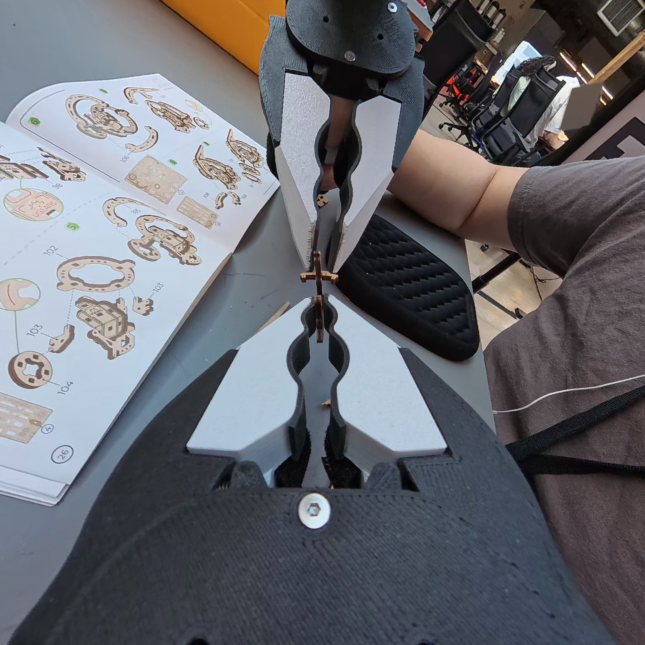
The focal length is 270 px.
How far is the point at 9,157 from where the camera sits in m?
0.135

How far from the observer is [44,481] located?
100 millimetres

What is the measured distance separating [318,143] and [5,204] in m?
0.151

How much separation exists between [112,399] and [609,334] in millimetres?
351

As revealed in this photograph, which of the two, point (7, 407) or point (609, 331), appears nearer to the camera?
point (7, 407)

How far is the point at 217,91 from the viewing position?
0.282 m

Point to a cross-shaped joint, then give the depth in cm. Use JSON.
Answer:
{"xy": [319, 276], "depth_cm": 14.1}

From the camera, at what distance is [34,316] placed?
115 mm

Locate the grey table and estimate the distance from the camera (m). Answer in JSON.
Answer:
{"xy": [244, 286], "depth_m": 0.187}

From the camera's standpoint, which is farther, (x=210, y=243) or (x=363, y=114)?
(x=210, y=243)

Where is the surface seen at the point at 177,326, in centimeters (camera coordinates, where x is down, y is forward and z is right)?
(0.2, 14.0, -7.5)

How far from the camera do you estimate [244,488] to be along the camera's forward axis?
0.185 ft

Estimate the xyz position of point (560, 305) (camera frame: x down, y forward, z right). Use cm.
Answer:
(-1.8, 28.6, 25.1)

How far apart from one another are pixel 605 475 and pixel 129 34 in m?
0.542

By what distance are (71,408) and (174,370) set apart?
0.134 ft

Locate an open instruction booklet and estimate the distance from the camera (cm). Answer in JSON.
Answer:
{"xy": [104, 244], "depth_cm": 13.8}

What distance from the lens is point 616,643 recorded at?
0.535 feet

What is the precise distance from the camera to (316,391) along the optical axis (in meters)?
0.176

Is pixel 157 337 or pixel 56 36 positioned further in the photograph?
pixel 56 36

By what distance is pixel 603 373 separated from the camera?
21.9 centimetres
